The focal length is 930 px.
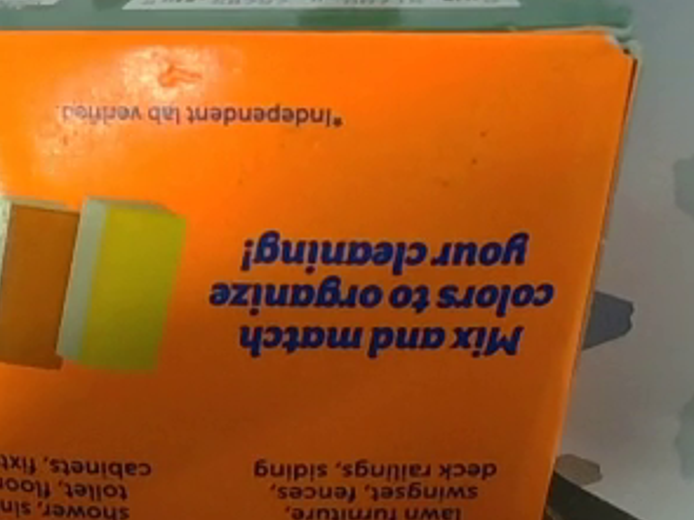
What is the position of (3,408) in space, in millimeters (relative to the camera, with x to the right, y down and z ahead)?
(-33, 14, 85)

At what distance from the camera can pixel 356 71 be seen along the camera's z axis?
7.5 cm

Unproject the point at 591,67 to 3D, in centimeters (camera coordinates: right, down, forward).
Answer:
(1.9, -1.5, 7.5)

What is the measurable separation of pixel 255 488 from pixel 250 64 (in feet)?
0.13

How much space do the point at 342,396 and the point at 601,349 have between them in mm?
80

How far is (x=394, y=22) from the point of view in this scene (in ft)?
0.26

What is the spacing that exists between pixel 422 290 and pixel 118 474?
0.113 feet

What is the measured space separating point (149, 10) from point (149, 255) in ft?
0.07

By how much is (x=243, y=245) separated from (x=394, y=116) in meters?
0.02

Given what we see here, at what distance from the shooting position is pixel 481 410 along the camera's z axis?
8.8 centimetres

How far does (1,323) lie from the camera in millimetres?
81

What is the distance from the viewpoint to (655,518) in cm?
16.5

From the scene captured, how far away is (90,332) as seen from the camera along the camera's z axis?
0.268 ft

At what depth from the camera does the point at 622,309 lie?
0.15 m

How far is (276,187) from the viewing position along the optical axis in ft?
0.25

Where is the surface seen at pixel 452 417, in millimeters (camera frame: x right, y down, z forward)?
(10, 15, 88)

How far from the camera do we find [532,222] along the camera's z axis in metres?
0.08
